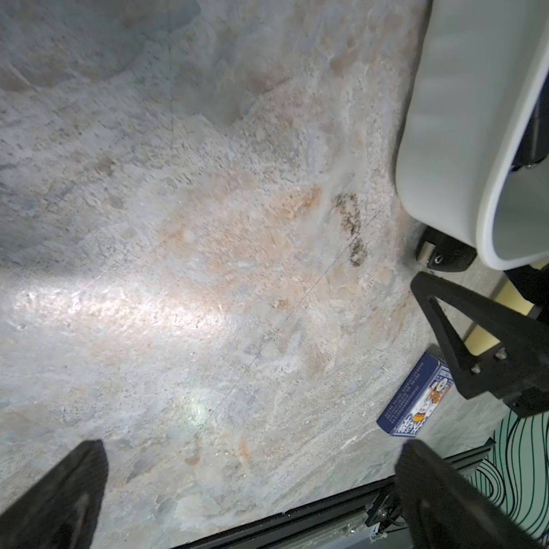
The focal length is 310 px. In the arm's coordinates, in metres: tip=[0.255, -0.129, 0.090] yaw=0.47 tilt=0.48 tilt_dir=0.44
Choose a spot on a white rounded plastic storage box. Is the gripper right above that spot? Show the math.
White rounded plastic storage box: at (475, 65)
Going straight down, the gripper lands at: (176, 313)
Error right in the image ≈ 0.129 m
Error up in the image ≈ 0.102 m
Image right, in the arm's axes = (cos(yaw), sin(yaw)) = (cos(0.47), sin(0.47)) = (0.892, 0.453)
Image up, in the arm's axes = (-sin(yaw), cos(yaw)) = (-0.453, 0.892)
Move = error right × image right + error up × image up = 0.129 × (0.892, 0.453) + 0.102 × (-0.453, 0.892) = (0.069, 0.149) m
Target = tip + move = (0.255, -0.129) + (0.069, 0.149) = (0.324, 0.020) m
Length of the move = √(0.069² + 0.149²) = 0.164 m
Lined up (within 0.02 m)? 0.164 ≥ 0.02, so no
